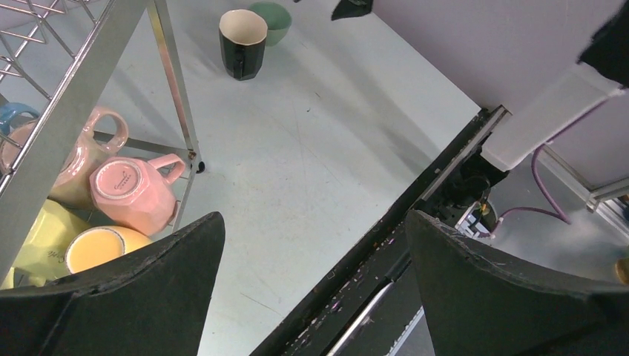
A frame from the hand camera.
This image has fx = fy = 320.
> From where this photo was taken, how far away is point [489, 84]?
approximately 783 mm
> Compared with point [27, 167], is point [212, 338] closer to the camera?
nope
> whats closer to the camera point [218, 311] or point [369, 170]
point [218, 311]
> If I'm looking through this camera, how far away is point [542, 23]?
approximately 631 mm
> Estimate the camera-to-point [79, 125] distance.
approximately 184 mm
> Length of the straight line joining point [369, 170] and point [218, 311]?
approximately 365 mm
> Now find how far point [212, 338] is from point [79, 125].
approximately 374 mm
